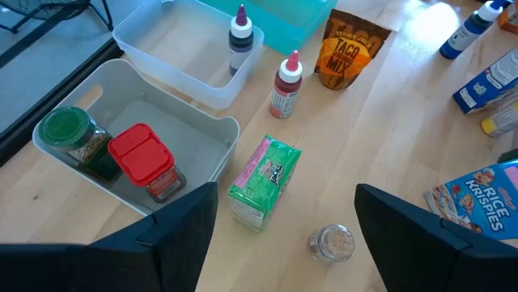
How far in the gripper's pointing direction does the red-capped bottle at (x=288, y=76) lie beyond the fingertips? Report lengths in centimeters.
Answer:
23 centimeters along the approach axis.
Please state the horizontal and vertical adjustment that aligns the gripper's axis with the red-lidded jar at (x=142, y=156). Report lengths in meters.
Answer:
Move 0.13 meters to the left and 0.04 meters down.
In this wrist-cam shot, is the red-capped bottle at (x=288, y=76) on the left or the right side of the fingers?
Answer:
Easy: right.
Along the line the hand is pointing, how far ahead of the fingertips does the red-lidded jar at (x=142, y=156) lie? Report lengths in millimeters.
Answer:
I'd say 154 millimeters.
